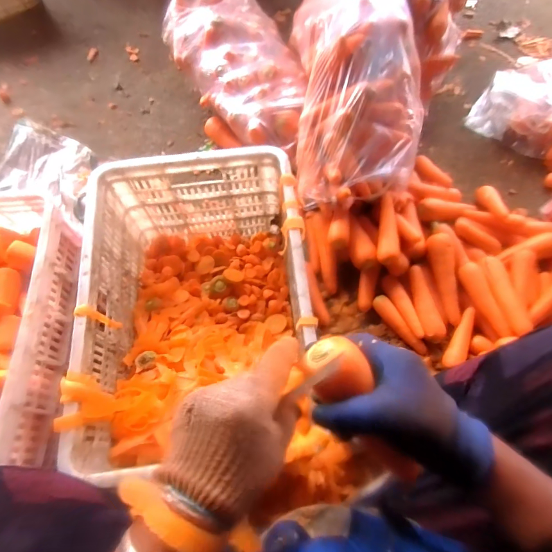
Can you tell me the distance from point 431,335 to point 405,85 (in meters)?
0.542

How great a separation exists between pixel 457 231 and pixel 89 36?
1333mm

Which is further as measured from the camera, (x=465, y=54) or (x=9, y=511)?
(x=465, y=54)

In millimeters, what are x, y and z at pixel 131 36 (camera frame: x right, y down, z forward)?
(-477, -791, 1273)

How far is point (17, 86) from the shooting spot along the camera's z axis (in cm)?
121.5

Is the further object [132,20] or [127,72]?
[132,20]

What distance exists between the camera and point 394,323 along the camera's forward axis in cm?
79.7

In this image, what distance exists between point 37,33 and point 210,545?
5.326 feet

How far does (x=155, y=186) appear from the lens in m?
0.711

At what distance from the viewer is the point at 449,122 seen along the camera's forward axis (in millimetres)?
1058

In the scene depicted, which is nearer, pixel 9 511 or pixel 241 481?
pixel 241 481

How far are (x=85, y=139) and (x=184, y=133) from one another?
303mm

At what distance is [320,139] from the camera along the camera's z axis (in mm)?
797

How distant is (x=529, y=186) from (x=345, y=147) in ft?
1.932

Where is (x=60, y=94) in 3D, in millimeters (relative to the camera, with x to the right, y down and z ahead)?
(-667, -560, 1190)

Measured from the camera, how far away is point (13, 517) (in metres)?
0.350

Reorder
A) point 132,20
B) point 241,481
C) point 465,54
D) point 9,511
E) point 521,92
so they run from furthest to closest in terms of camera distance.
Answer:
point 132,20, point 465,54, point 521,92, point 9,511, point 241,481

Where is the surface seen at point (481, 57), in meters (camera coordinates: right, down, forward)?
(0.643, -0.680, 1.148)

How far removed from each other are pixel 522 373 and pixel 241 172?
1.837 ft

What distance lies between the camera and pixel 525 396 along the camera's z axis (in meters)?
0.393

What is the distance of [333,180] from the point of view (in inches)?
31.19

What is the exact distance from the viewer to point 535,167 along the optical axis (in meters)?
0.995

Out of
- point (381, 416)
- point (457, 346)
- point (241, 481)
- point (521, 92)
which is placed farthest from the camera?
point (521, 92)
